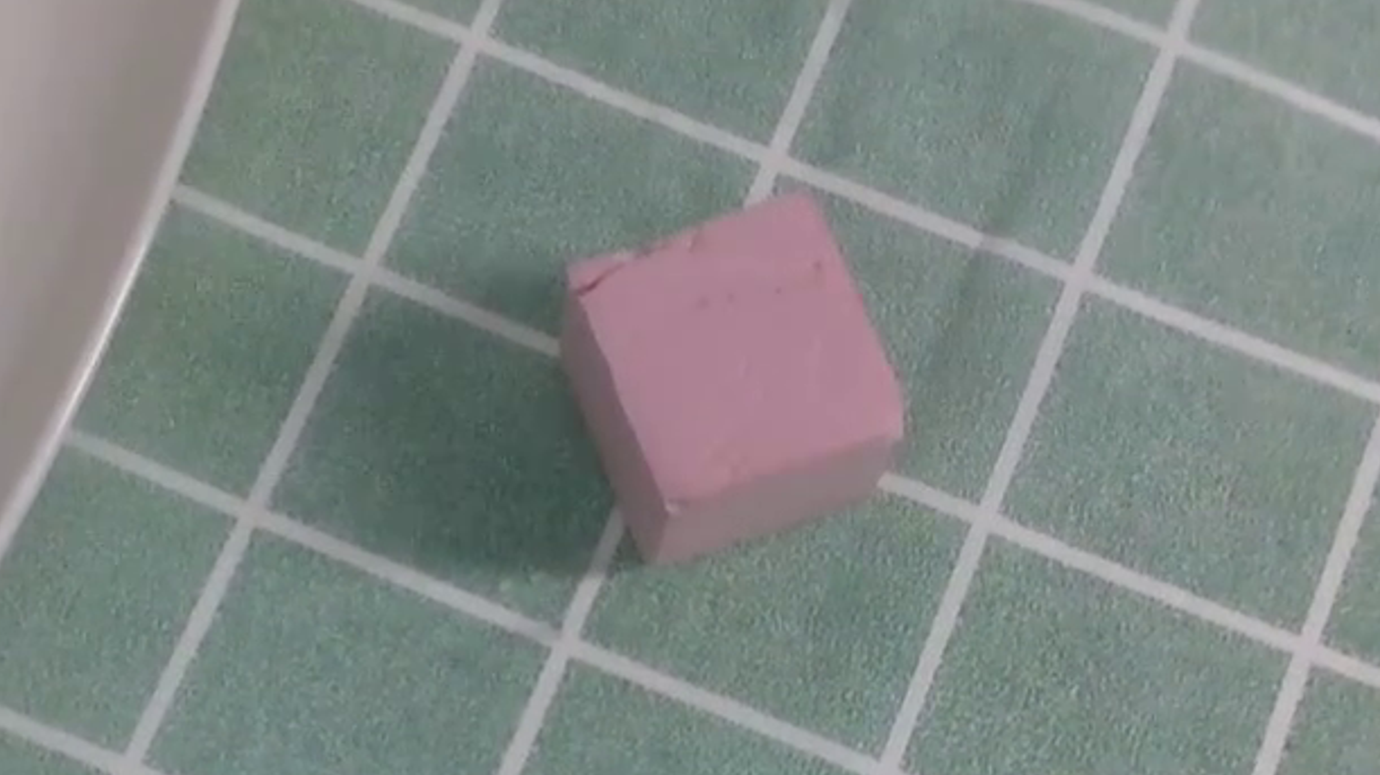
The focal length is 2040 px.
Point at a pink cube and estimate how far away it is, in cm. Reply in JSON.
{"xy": [723, 353], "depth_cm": 26.7}
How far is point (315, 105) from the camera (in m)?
0.314
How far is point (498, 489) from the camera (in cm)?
30.1
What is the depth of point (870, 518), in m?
0.301
